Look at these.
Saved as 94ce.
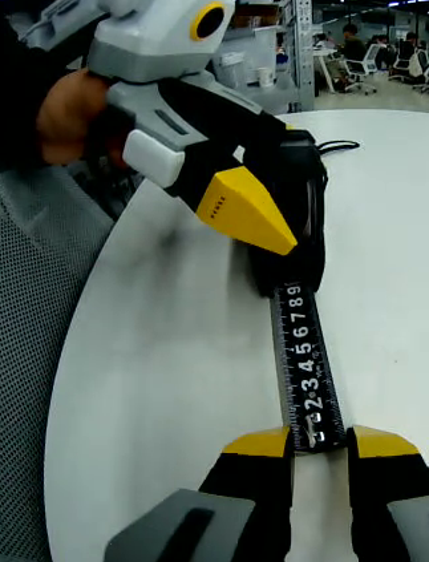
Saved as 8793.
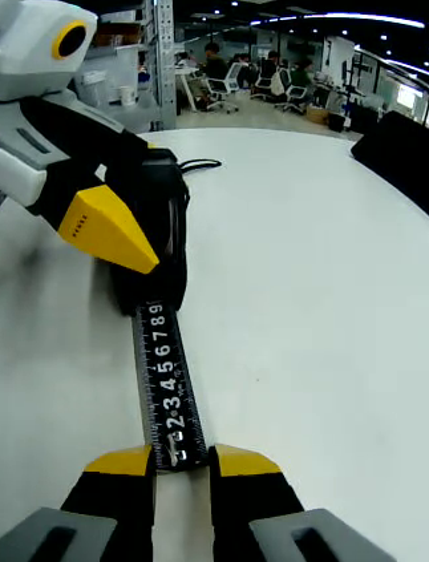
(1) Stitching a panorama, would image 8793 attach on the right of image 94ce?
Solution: Yes
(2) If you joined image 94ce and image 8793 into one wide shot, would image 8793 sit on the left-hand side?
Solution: No
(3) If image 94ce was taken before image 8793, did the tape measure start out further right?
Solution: Yes
